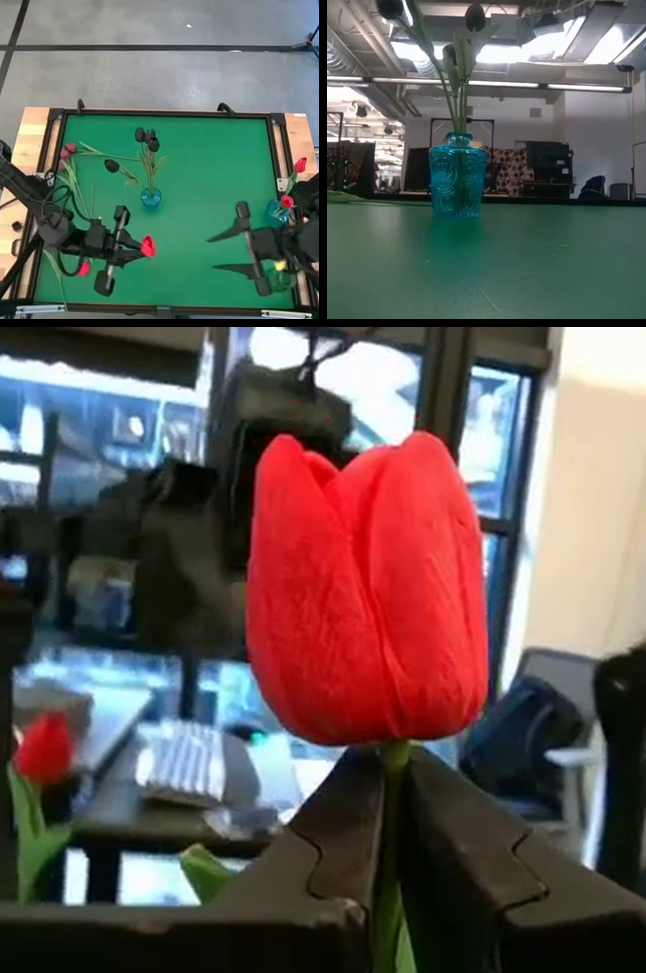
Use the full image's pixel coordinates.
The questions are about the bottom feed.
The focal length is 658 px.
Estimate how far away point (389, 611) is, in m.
0.090
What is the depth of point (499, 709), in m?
2.727
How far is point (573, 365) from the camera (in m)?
2.959
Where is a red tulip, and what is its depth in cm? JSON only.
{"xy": [367, 593], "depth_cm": 9.1}
